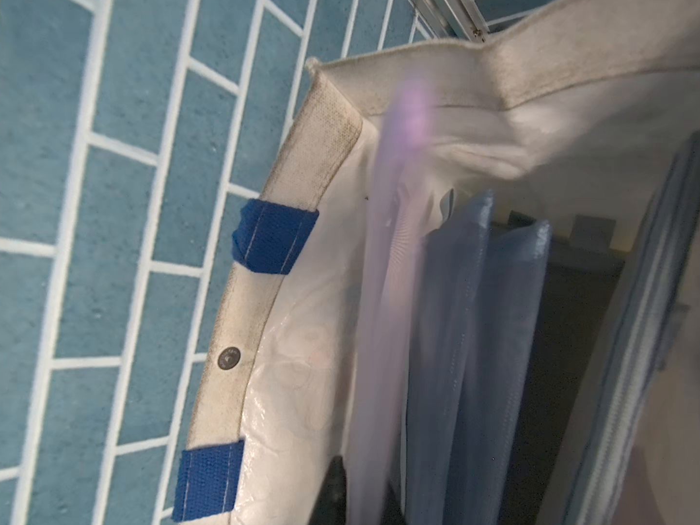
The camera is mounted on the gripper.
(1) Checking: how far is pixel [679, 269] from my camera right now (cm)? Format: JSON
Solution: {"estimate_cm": 8.7}
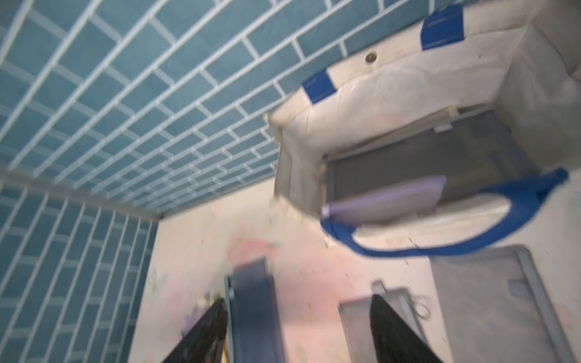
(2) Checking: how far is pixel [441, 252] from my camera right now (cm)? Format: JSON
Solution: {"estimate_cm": 28.1}
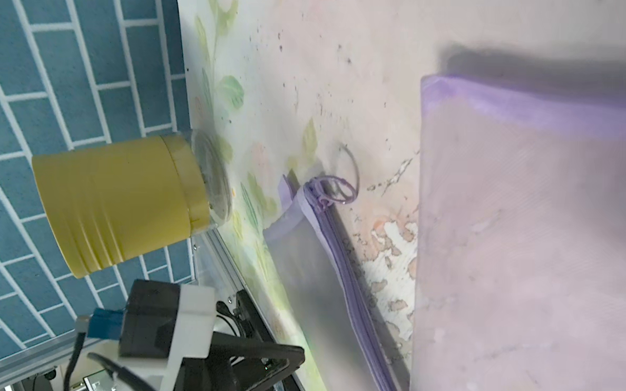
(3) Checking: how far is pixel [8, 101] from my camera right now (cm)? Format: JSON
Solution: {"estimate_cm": 37.2}
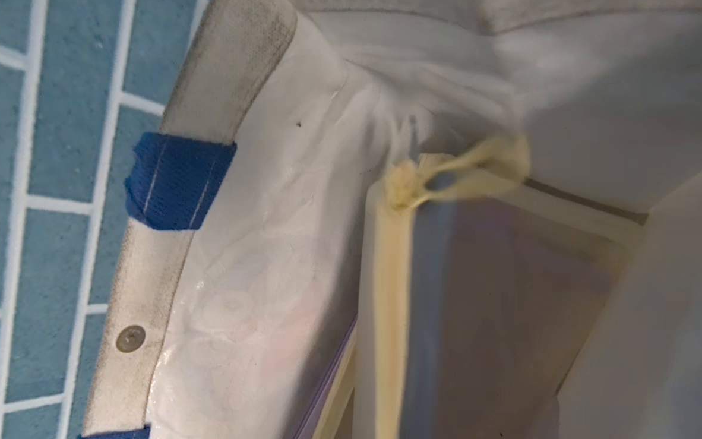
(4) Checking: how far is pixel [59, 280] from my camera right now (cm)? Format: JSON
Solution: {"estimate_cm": 20.6}
